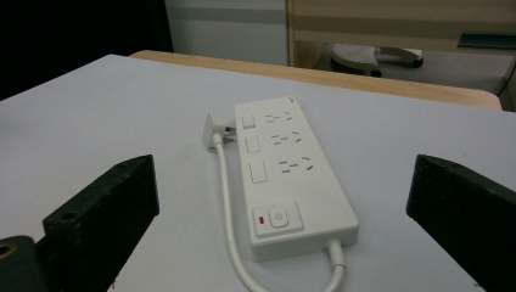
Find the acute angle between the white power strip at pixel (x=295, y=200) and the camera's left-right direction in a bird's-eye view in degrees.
82
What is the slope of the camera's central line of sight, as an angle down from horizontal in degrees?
39
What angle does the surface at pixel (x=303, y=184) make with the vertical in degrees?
90
